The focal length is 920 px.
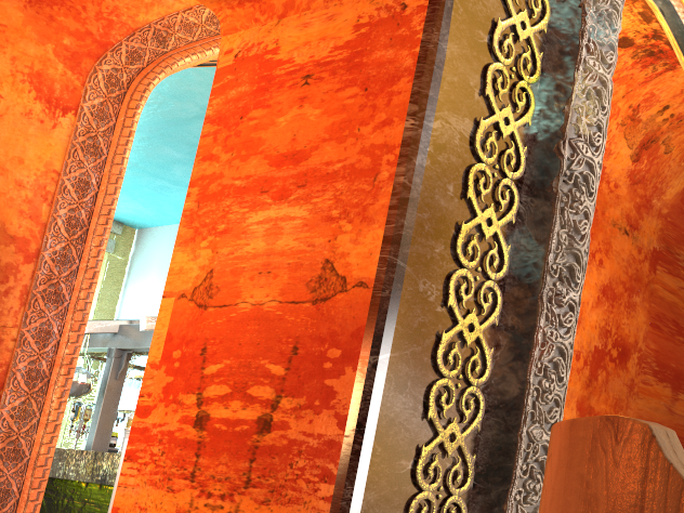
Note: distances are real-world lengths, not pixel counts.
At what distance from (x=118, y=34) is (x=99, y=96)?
0.39 metres

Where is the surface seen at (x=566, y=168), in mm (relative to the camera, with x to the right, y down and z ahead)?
(733, -312, 3129)

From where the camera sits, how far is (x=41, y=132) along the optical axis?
5586mm

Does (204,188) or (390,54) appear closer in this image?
(390,54)

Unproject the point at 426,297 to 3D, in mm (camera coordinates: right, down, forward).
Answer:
(239, 115, 2774)

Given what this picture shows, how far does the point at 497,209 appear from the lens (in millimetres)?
3003

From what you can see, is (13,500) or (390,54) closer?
(390,54)

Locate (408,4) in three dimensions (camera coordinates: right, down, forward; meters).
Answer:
(0.20, -0.77, 3.00)

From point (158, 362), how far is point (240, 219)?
56 cm

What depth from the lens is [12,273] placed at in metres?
5.43

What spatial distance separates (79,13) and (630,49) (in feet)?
14.4

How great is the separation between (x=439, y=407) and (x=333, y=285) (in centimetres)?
48

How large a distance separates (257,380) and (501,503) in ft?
2.80

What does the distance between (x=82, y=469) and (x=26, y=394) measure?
207 inches

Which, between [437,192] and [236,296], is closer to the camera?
[437,192]

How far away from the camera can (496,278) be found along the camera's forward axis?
9.70 feet

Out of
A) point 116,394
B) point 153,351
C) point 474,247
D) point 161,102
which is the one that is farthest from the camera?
point 116,394

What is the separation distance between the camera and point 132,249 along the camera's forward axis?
14.6 metres

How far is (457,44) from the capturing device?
2927 mm

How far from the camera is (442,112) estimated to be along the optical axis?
2865mm

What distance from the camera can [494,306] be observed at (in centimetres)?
297

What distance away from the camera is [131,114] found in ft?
19.1

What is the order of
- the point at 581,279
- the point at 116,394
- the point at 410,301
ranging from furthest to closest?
the point at 116,394 → the point at 581,279 → the point at 410,301
